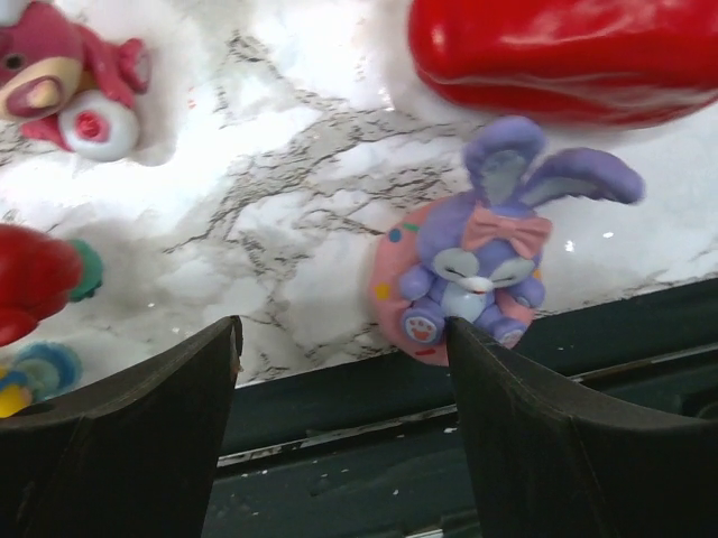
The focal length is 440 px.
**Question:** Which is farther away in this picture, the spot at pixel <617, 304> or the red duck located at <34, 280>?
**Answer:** Looks like the spot at pixel <617, 304>.

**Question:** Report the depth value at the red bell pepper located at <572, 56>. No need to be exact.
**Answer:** About 10 cm from the camera.

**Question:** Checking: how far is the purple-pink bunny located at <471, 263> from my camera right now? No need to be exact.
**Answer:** Depth: 12 cm.

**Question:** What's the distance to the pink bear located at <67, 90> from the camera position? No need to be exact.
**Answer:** 12 cm.

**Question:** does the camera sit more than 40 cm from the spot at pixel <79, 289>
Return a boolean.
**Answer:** False

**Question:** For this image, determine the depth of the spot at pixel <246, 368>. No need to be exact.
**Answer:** Estimated at 18 cm.

